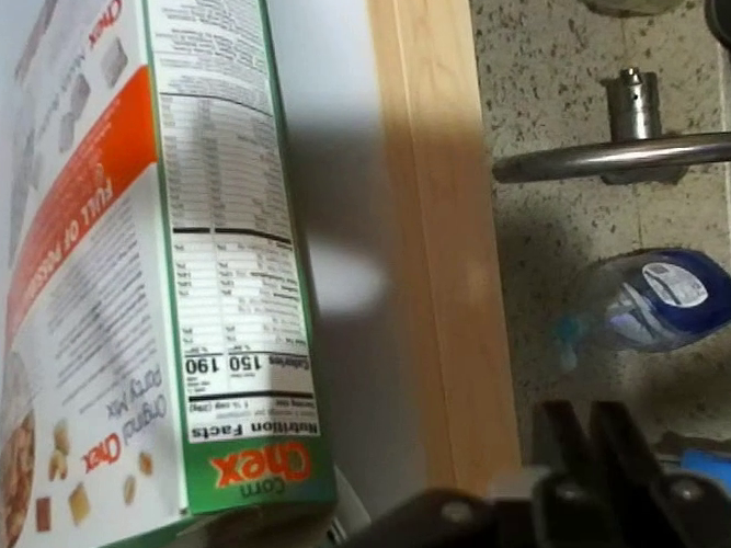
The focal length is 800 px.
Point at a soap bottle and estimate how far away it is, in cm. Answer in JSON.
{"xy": [653, 300], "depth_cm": 87.6}
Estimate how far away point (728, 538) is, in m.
0.11
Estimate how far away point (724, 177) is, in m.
0.92
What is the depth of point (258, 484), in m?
0.28
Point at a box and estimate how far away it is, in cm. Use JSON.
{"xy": [166, 470], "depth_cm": 28.1}
